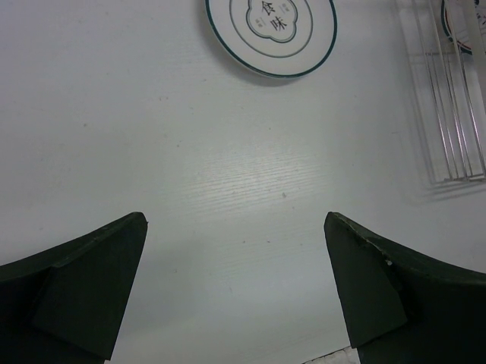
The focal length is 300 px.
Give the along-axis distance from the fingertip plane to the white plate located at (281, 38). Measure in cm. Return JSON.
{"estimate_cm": 30.4}

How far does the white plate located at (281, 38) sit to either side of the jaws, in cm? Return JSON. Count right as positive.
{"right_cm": 5.3}

